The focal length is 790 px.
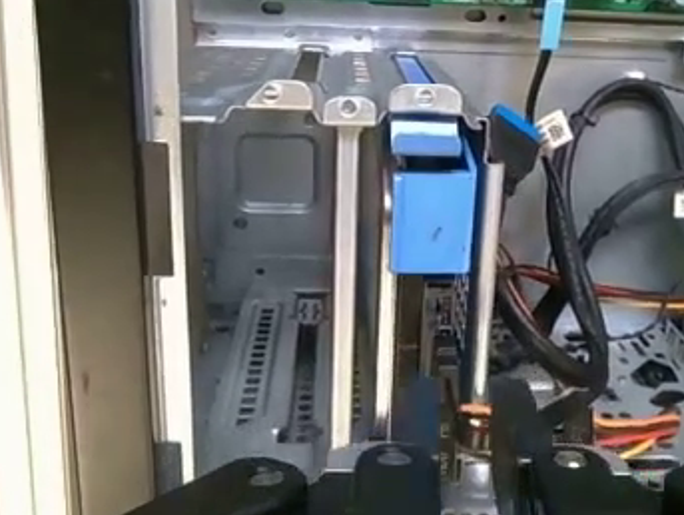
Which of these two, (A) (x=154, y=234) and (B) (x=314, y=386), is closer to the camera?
(A) (x=154, y=234)

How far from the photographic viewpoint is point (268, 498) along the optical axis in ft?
0.357

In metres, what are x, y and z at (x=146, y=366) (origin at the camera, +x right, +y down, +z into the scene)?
(-0.046, 0.026, 0.196)

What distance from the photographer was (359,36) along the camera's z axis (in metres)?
0.330

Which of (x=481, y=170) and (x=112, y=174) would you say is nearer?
(x=112, y=174)

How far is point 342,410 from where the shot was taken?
0.221 metres

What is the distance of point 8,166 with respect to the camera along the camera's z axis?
0.359 metres

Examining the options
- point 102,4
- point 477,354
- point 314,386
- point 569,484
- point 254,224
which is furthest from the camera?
point 254,224

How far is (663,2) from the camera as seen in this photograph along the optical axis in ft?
1.039

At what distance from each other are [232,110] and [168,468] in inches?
3.68

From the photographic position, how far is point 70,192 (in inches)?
7.03

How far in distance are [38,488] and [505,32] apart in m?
0.321

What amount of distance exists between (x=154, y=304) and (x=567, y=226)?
7.30 inches

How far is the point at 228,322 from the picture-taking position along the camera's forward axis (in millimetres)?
349

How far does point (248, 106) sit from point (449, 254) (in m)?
0.063

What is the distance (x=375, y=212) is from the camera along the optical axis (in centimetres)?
20.9

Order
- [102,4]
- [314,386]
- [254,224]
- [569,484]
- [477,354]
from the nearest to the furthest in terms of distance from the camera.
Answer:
[569,484] → [102,4] → [477,354] → [314,386] → [254,224]

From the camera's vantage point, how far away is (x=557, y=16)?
30.0 cm

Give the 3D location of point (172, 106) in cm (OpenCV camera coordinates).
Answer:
(-3.8, -3.4, 17.8)

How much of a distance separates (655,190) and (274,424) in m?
0.190

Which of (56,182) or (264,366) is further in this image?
(264,366)

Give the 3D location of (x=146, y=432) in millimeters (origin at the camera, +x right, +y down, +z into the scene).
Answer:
(-48, 42, 203)

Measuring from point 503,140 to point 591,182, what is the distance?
92 mm
